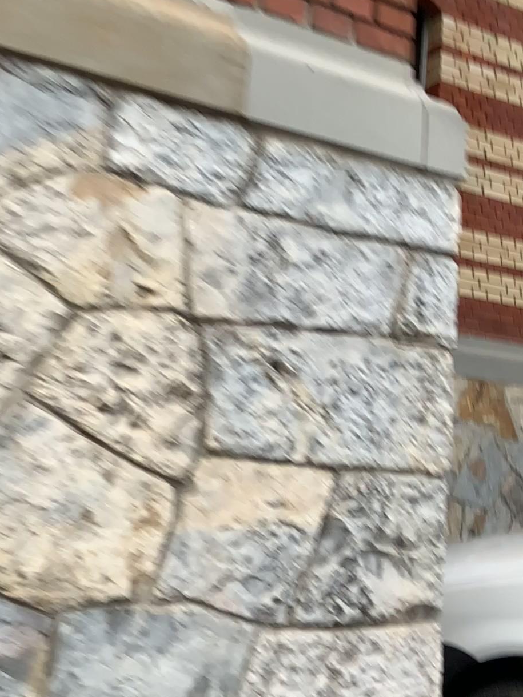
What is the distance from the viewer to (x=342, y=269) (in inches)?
78.7

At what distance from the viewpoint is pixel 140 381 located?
1.76 meters

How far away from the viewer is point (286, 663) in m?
1.85

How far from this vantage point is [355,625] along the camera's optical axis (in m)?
1.94

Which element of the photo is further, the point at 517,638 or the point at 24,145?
the point at 517,638

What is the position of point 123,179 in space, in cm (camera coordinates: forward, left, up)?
(178, 27, 33)

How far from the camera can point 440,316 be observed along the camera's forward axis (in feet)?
6.88

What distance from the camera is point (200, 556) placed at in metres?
1.79

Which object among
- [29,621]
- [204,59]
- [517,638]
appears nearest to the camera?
[29,621]

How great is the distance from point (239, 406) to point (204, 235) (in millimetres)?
354

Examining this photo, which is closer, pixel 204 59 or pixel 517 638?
pixel 204 59

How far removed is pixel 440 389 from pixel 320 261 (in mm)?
411

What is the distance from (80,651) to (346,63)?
1.36 m

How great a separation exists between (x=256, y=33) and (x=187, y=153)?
34cm

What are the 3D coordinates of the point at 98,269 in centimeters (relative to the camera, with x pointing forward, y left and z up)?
(174, 31, 15)

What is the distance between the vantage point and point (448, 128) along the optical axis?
2.15m

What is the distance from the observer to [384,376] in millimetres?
2020

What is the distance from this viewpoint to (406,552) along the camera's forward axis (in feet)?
6.68

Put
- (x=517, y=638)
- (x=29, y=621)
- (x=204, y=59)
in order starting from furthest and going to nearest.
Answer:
(x=517, y=638) → (x=204, y=59) → (x=29, y=621)

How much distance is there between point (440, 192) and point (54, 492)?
1109 mm

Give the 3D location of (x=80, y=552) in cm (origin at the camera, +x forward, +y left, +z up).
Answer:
(168, 32, -37)

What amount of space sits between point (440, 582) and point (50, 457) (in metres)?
2.12
